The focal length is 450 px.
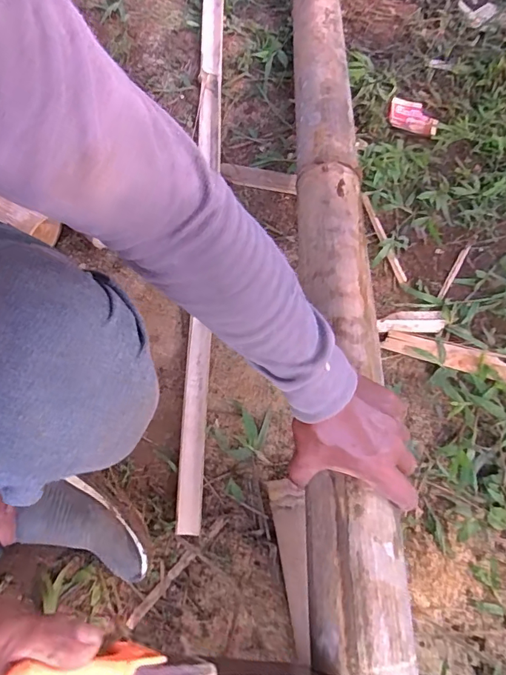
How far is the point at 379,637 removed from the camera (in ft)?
1.35

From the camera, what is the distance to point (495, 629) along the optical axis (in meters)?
0.64

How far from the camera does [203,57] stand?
817 mm

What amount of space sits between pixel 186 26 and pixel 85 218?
0.82m

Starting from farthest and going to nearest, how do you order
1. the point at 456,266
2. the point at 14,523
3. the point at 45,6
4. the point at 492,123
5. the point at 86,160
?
the point at 492,123, the point at 456,266, the point at 14,523, the point at 86,160, the point at 45,6

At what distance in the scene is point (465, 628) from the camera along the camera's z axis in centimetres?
63.3

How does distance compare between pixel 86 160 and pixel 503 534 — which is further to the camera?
pixel 503 534

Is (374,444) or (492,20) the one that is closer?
(374,444)

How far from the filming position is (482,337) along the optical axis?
2.439 feet

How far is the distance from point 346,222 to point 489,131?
477 mm

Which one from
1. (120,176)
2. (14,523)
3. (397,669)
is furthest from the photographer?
(14,523)

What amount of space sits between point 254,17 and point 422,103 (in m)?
0.38

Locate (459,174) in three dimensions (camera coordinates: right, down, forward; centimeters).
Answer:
(34.8, -29.2, 81.4)

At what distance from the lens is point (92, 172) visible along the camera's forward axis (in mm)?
215

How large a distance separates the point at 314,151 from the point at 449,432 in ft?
1.45

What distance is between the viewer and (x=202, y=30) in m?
0.84

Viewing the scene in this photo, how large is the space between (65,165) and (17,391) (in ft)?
0.39

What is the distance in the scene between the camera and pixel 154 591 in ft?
1.88

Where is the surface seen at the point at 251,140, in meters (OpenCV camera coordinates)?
(-0.010, -0.362, 0.786)

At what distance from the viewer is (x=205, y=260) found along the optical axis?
1.049 ft

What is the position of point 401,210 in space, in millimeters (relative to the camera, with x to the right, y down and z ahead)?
(237, -220, 773)

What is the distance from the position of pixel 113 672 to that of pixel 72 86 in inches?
13.99

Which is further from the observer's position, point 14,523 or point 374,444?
point 14,523
